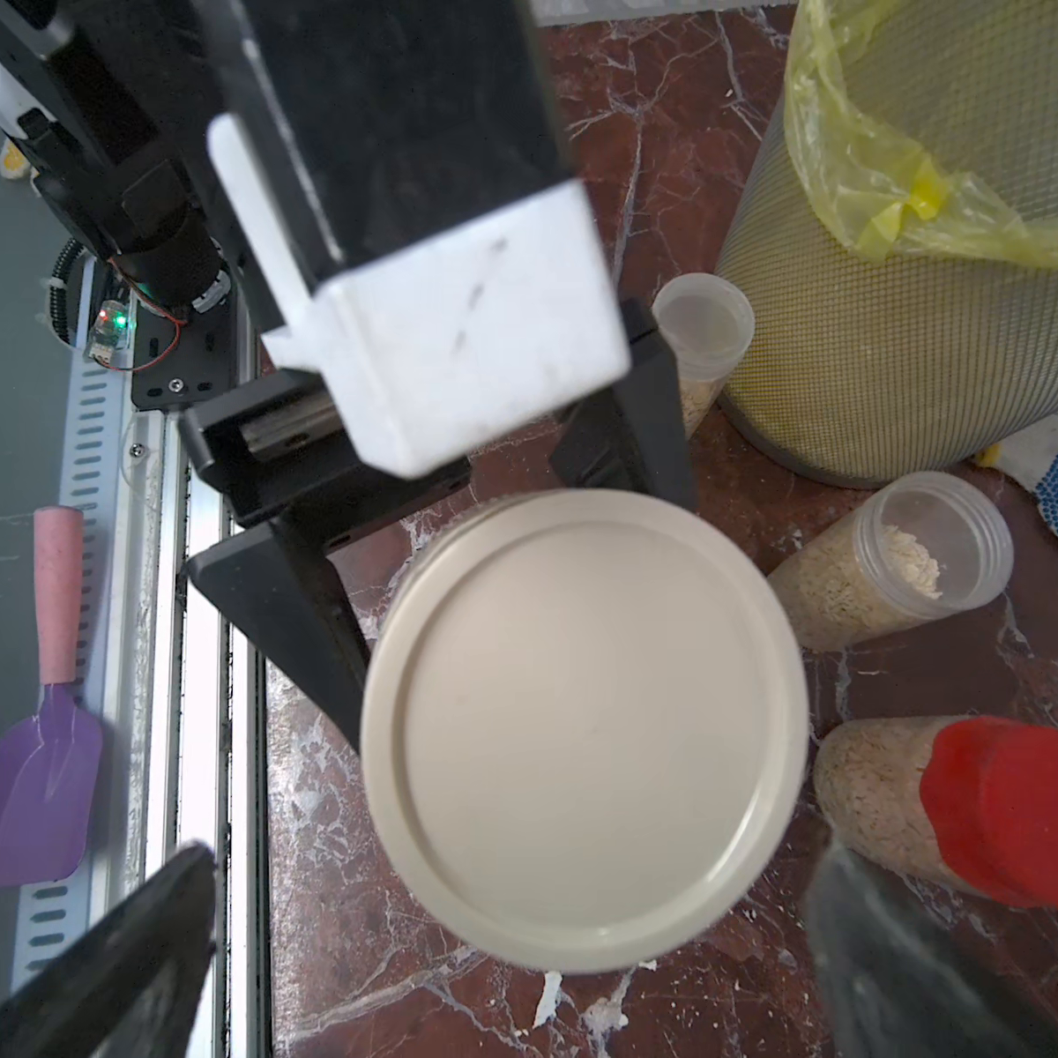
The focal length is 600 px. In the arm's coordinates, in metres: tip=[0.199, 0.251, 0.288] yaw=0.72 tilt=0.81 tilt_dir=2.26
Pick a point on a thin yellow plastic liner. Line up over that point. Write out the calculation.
Thin yellow plastic liner: pixel (905, 211)
Where the gripper would land: (507, 860)
Gap right in the image ≈ 0.155 m
Gap up in the image ≈ 0.206 m
Image right, in the arm's axes = (cos(yaw), sin(yaw)) = (cos(0.72), sin(0.72)) = (0.752, 0.659)
Image up, in the arm's axes = (-sin(yaw), cos(yaw)) = (-0.659, 0.752)
Move = gap right × image right + gap up × image up = 0.155 × (0.752, 0.659) + 0.206 × (-0.659, 0.752) = (-0.019, 0.257) m
Target = tip + move = (0.199, 0.251) + (-0.019, 0.257) = (0.180, 0.508) m
Length of the move = √((-0.019)² + 0.257²) = 0.258 m
Already lined up (within 0.02 m)? 0.258 ≥ 0.02, so no
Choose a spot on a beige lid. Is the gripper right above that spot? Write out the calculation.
Beige lid: pixel (588, 707)
Where the gripper would land: (507, 860)
Gap right in the image ≈ 0.013 m
Gap up in the image ≈ 0.024 m
Image right, in the arm's axes = (cos(yaw), sin(yaw)) = (cos(0.72), sin(0.72)) = (0.752, 0.659)
Image up, in the arm's axes = (-sin(yaw), cos(yaw)) = (-0.659, 0.752)
Move = gap right × image right + gap up × image up = 0.013 × (0.752, 0.659) + 0.024 × (-0.659, 0.752) = (-0.006, 0.027) m
Target = tip + move = (0.199, 0.251) + (-0.006, 0.027) = (0.193, 0.278) m
Length of the move = √((-0.006)² + 0.027²) = 0.028 m
Lined up (within 0.02 m)? 0.028 ≥ 0.02, so no
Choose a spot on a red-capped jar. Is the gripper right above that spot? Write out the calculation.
Red-capped jar: pixel (987, 806)
Where the gripper would land: (507, 860)
Gap right in the image ≈ 0.197 m
Gap up in the image ≈ 0.002 m
Image right, in the arm's axes = (cos(yaw), sin(yaw)) = (cos(0.72), sin(0.72)) = (0.752, 0.659)
Image up, in the arm's axes = (-sin(yaw), cos(yaw)) = (-0.659, 0.752)
Move = gap right × image right + gap up × image up = 0.197 × (0.752, 0.659) + 0.002 × (-0.659, 0.752) = (0.147, 0.131) m
Target = tip + move = (0.199, 0.251) + (0.147, 0.131) = (0.346, 0.382) m
Length of the move = √(0.147² + 0.131²) = 0.197 m
Lined up (within 0.02 m)? 0.197 ≥ 0.02, so no
